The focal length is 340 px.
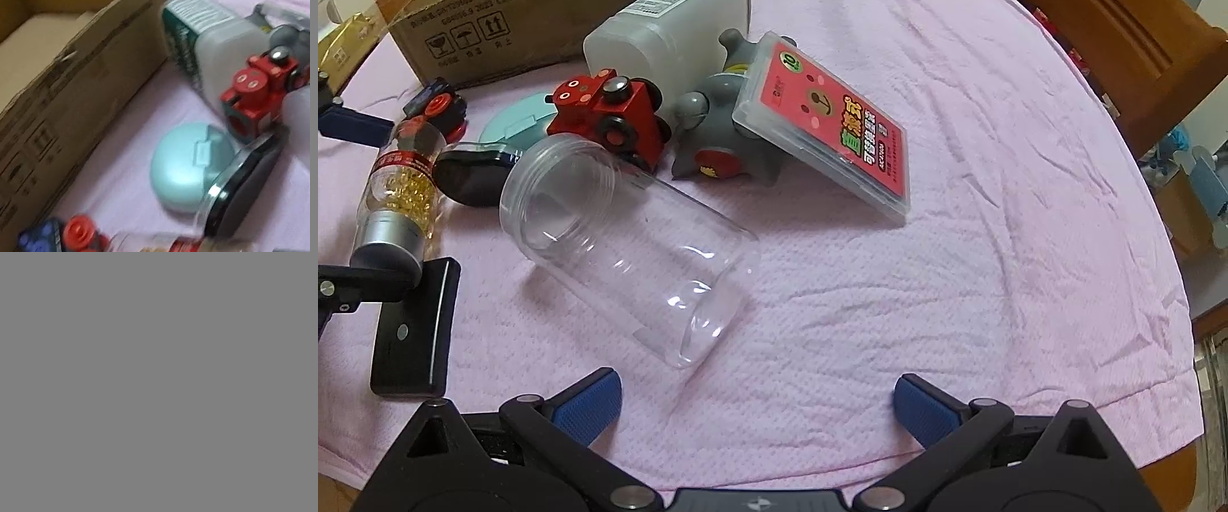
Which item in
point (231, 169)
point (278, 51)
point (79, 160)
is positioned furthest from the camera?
point (79, 160)

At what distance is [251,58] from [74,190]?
14.1 cm

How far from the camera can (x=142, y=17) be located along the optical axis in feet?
0.78

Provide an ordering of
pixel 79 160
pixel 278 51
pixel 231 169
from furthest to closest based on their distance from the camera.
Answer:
pixel 79 160 > pixel 278 51 > pixel 231 169

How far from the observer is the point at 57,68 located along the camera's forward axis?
19.0 centimetres

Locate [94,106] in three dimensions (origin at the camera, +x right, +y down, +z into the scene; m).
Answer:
(-0.041, -0.013, 0.227)

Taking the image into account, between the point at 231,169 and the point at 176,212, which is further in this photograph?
the point at 176,212

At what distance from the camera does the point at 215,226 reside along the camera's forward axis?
149mm

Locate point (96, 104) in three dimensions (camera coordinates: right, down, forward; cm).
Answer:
(-4.0, -1.5, 22.7)

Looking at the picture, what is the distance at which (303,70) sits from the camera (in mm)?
217

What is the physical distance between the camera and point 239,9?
0.32m

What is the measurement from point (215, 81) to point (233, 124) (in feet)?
0.10

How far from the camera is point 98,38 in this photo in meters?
0.21

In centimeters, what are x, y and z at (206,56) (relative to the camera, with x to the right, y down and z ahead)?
(3.0, -4.2, 19.8)

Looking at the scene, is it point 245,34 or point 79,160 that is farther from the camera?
point 79,160

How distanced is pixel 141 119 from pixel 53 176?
0.08 meters

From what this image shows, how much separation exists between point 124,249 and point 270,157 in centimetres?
9.4

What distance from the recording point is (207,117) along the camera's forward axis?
9.24 inches

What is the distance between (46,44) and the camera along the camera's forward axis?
0.34m

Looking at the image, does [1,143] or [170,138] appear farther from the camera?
[170,138]

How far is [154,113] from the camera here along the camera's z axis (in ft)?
0.82

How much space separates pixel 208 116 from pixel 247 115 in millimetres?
51

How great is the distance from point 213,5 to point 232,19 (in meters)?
0.03
